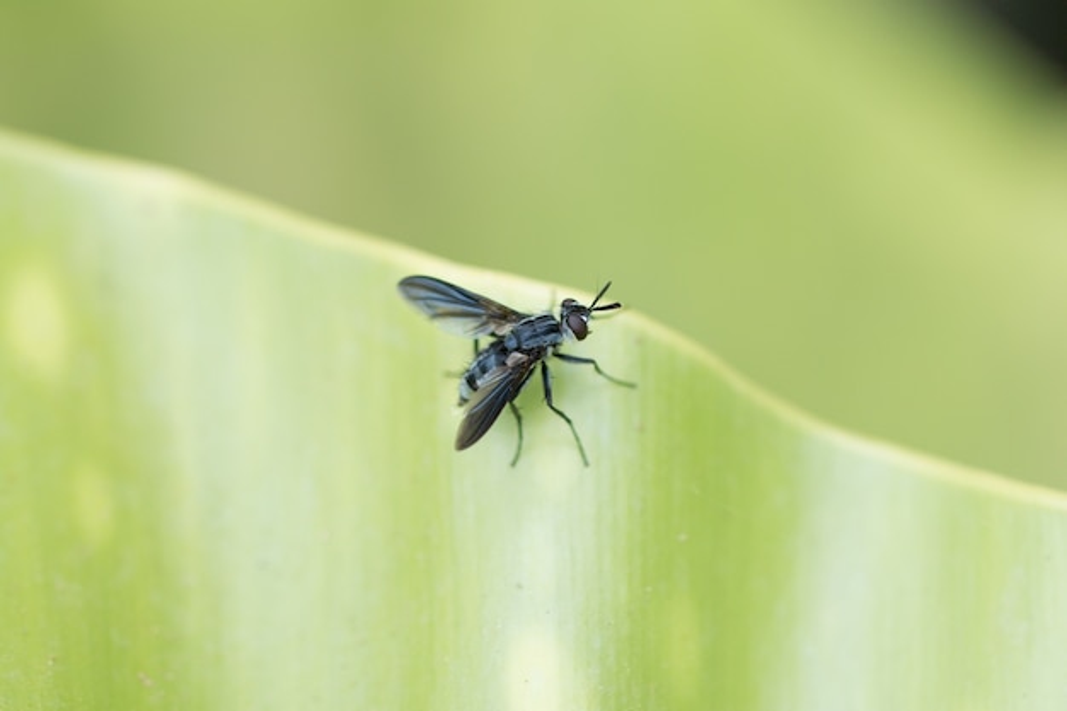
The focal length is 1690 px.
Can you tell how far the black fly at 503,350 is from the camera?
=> About 89 millimetres.
